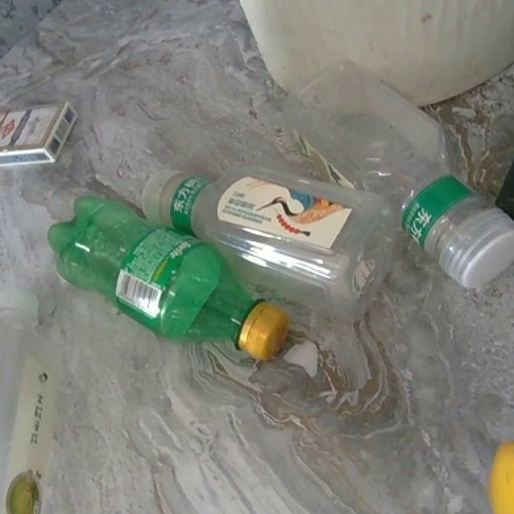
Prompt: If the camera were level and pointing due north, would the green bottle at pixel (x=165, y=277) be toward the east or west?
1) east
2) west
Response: 2

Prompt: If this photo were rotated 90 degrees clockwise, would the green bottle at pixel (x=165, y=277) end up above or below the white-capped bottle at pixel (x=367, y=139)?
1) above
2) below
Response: 1

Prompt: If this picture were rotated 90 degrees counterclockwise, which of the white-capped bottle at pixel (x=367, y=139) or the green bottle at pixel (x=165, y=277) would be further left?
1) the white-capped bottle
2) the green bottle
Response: 1

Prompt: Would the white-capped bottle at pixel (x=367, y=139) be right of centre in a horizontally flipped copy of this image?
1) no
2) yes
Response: 1

